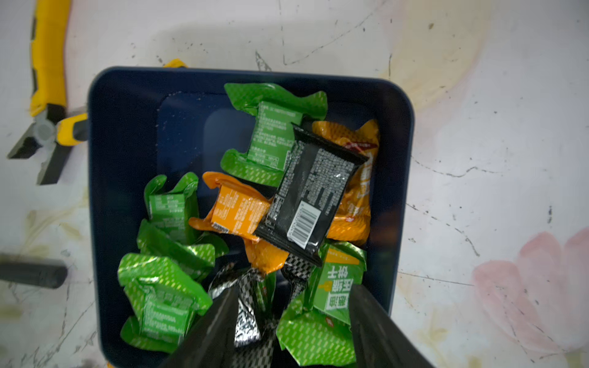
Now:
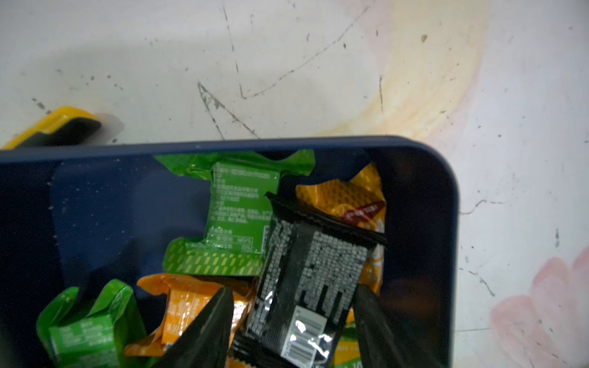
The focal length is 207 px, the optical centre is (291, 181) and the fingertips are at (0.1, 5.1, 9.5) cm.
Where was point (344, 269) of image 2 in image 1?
[336, 176]
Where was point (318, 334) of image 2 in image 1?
[314, 221]
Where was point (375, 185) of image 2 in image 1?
[373, 134]
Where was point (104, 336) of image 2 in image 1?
[178, 208]
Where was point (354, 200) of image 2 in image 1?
[353, 138]
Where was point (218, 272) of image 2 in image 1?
[253, 180]
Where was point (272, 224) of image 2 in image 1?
[293, 148]
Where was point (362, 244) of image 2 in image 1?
[351, 161]
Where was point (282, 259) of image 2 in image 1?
[296, 166]
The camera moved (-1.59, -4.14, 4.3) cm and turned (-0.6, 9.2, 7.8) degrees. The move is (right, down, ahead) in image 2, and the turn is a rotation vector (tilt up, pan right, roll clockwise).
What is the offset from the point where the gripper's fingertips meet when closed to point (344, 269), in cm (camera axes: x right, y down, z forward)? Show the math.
Match in image 1: (336, 176)
Lens distortion: small
Corrected for the turn = (336, 176) rotated by (0.6, -9.2, -7.8) degrees = (301, 170)
Disparity in y = 170 - 269 = -99 px
Pixels from centre = 170 - 181 = -11 px
Depth = (focal length * move down - pixels from centre * move ahead) / disparity = (207 * (-4.14) - (-11) * 4.3) / (-99) = (-856.98 - (-47.3)) / (-99) = -809.68 / (-99) = 8.2 cm
Right of the camera ~ 2.1 cm
Down from the camera ~ 3.3 cm
Offset = (right, down, depth) - fingertips = (2.1, 3.3, 8.2) - (0.1, 5.1, 9.5) = (2.0, -1.8, -1.3) cm
Between the fingers? no
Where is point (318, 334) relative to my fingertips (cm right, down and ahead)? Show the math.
Match in image 1: (314, 221)
Lens distortion: small
Corrected for the turn = (314, 221) rotated by (0.6, -9.2, -7.8) degrees = (286, 217)
Disparity in y = 217 - 334 = -117 px
Pixels from centre = 217 - 181 = 36 px
Depth = (focal length * move down - pixels from centre * move ahead) / disparity = (207 * (-4.14) - 36 * 4.3) / (-117) = (-856.98 - 154.8) / (-117) = -1011.78 / (-117) = 8.6 cm
Right of the camera ~ 1.1 cm
Down from the camera ~ 6.0 cm
Offset = (right, down, depth) - fingertips = (1.1, 6.0, 8.6) - (0.1, 5.1, 9.5) = (1.0, 0.9, -0.9) cm
Between the fingers? yes
